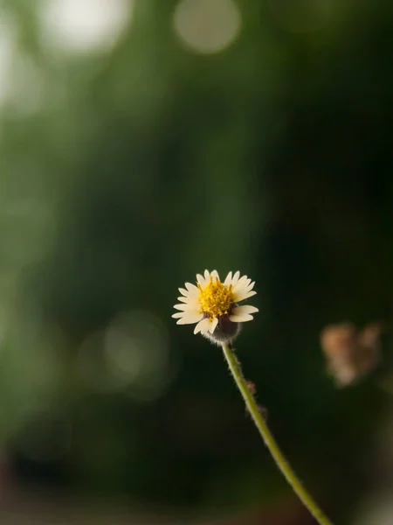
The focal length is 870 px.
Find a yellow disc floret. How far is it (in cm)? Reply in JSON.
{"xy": [215, 297], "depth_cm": 14.5}
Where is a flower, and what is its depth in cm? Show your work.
Pixel: (216, 304)
Opposite edges: (172, 316), (256, 292)
Size in the image = √((256 - 172)² + (316 - 292)²) = 87 px
Real size ≈ 1.4 cm
Depth = focal length × real size / size in the image = 870 × 1.4 / 87 = 14.0 cm
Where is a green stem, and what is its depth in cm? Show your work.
Pixel: (270, 437)
Opposite edges: (223, 345), (320, 523)
Size in the image = √((320 - 223)² + (523 - 345)²) = 203 px
Real size ≈ 3.0 cm
Depth = focal length × real size / size in the image = 870 × 3.0 / 203 = 12.9 cm
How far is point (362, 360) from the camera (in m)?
0.176
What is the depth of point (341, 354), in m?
0.177
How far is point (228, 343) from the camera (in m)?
0.136
